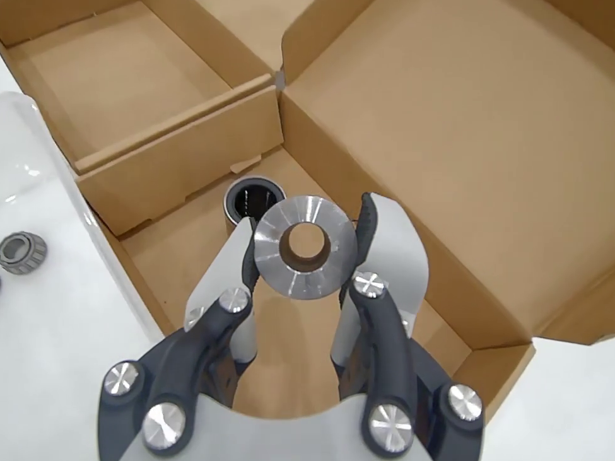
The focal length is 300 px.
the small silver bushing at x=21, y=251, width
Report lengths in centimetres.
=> around 3.9 centimetres
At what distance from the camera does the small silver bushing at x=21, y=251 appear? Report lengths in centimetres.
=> around 27.2 centimetres
